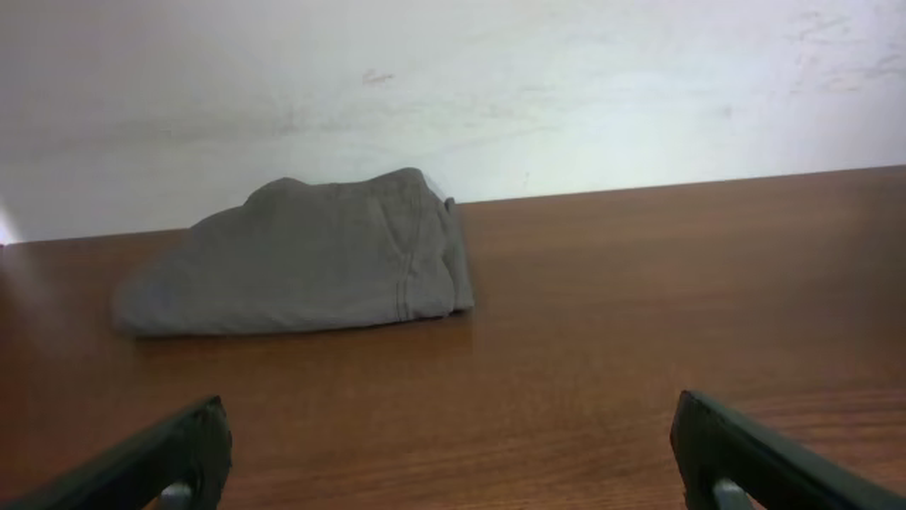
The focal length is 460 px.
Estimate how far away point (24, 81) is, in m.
0.528
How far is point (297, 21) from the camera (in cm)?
52.0
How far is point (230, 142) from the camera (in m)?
0.575
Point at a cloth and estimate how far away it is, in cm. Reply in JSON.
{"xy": [329, 255], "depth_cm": 46.2}
